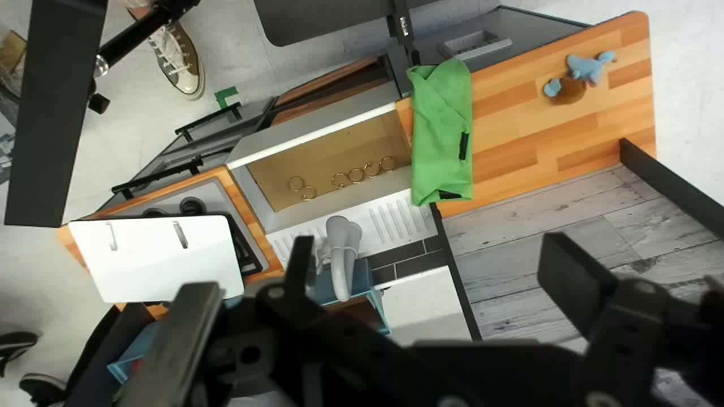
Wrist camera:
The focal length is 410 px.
The vector from the sink at (x=371, y=240) to the toy at (x=586, y=69) has a length of 47.6 cm.
The maximum extent of the cloth is roughly 22.9 cm.
The 3D distance between the bin at (x=365, y=277) and the counter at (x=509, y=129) comes to 34.4 cm.
The counter sits 68.7 cm from the camera.
The board lies at roughly 82.1 cm from the camera.
